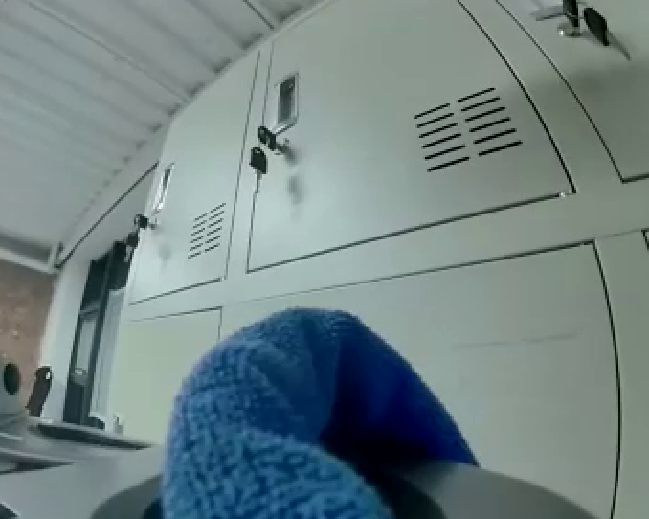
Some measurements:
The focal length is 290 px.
How much deeper does the spot at pixel (x=29, y=249) sit in the image than the spot at pixel (x=125, y=315) in cm?
Answer:
235.1
The spot at pixel (x=180, y=156) or the spot at pixel (x=16, y=284): which one is farther away from the camera?
Answer:
spot at pixel (x=16, y=284)
From the viewpoint of this shot, is the spot at pixel (x=244, y=146) under 20 centimeters away? (Y/N)
Answer:
N.
Camera-to-spot at pixel (x=508, y=50) range in cm?
Answer:
19.6
Let me know whether the spot at pixel (x=89, y=307) is farther from the camera than 660 centimeters. (Y/N)
Answer:
N.
Could you tell me how far apart the spot at pixel (x=29, y=249) and the spot at pixel (x=125, y=315) really are in cm?
Answer:
436.6
